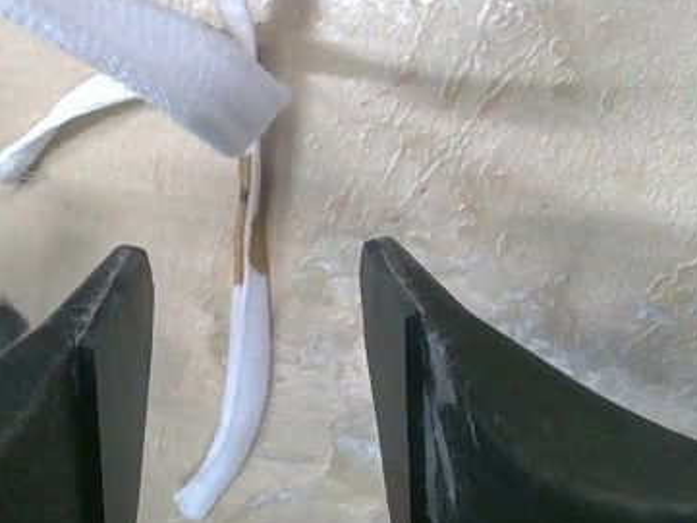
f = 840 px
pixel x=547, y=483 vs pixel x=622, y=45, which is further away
Pixel x=622, y=45.
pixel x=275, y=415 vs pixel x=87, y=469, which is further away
Pixel x=275, y=415.
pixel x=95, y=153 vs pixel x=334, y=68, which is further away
Pixel x=95, y=153.
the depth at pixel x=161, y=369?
0.234 m.
